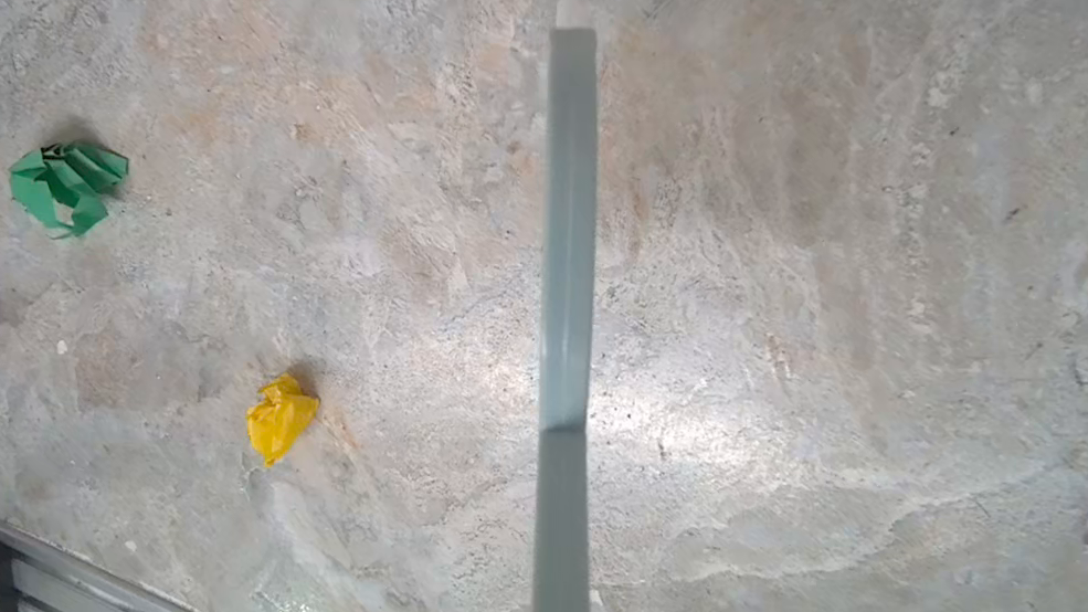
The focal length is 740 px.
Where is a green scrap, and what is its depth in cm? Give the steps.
Location: (62, 179)
Opposite edges: (35, 217), (100, 147)
Span in pixels = sqrt((100 - 35)^2 + (217 - 147)^2) = 96 px
Physical span: about 4.2 cm
Distance = focal length * physical span / span in pixels = 740 * 4.2 / 96 = 32.4 cm
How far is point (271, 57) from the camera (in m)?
0.298
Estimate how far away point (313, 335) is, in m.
0.328
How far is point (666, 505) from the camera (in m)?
0.283
